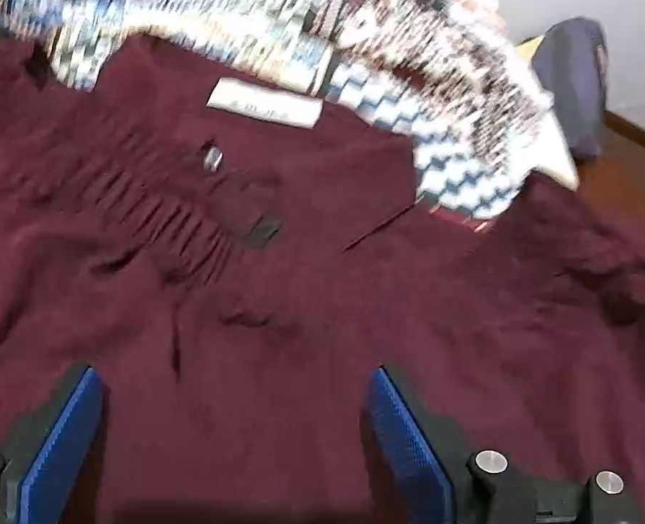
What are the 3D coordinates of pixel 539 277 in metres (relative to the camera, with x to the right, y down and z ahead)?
(0.122, 0.009, 0.228)

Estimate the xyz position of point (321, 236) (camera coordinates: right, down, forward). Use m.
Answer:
(0.000, -0.013, 0.234)

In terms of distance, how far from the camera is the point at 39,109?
198 millimetres

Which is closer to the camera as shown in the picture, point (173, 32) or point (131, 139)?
point (131, 139)

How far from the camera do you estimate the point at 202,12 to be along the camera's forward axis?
32.9cm

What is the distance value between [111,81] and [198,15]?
157 mm

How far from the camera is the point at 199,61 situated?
257 millimetres

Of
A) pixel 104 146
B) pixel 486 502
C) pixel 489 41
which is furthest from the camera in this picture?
pixel 489 41

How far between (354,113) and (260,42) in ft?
0.352

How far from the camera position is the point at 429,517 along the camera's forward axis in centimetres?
7.3

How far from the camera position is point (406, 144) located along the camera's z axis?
274mm

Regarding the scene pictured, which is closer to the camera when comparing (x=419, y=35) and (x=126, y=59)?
(x=126, y=59)

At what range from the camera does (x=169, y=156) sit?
214 mm

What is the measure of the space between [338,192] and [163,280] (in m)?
0.108

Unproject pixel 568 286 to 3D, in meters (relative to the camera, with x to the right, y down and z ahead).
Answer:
(0.138, 0.013, 0.220)

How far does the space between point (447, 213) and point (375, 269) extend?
0.094 metres

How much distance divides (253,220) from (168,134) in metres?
0.063

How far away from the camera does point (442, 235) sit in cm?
26.3

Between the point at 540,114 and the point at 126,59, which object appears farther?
the point at 540,114

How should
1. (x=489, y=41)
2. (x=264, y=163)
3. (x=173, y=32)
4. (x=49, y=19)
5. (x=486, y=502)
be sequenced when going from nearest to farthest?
(x=486, y=502)
(x=264, y=163)
(x=173, y=32)
(x=49, y=19)
(x=489, y=41)

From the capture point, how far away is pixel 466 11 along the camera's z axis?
0.485 metres

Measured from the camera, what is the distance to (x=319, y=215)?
0.775ft

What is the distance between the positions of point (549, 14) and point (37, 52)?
5.010 ft
